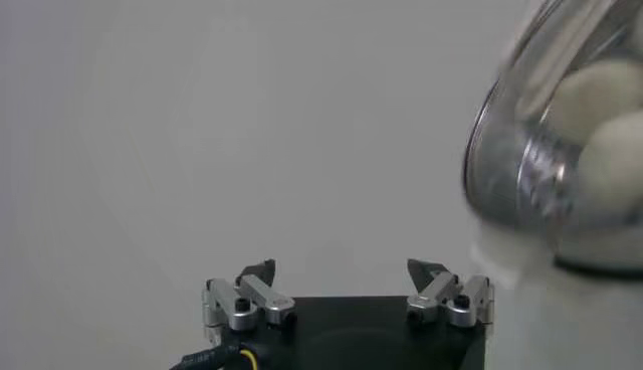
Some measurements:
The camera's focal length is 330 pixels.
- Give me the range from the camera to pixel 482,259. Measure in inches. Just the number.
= 12.1
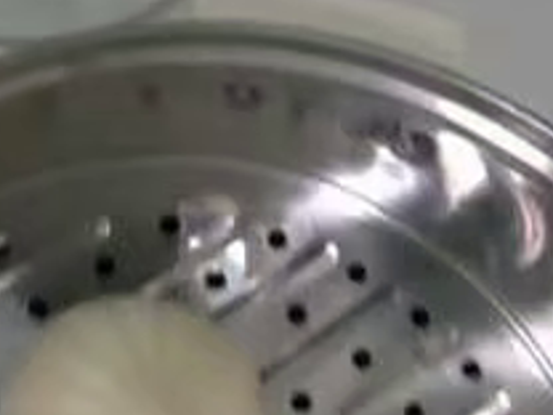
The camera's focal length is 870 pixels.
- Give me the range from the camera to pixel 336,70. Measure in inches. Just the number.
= 9.7
